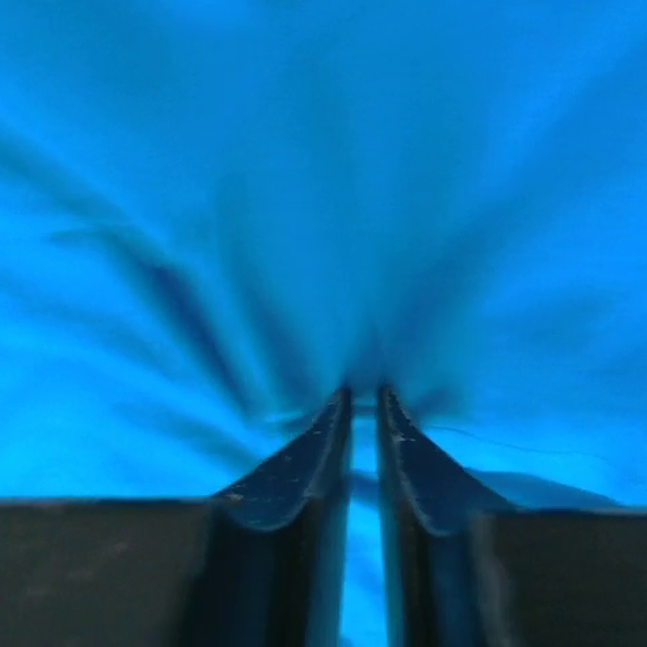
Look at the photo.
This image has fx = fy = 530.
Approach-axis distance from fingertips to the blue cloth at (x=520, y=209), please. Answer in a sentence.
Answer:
To be level with the blue cloth, the gripper must still advance 0.015 meters.
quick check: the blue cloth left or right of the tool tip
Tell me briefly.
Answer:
The blue cloth lies to the gripper's right.
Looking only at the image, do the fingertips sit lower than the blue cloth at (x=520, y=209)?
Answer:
Yes.
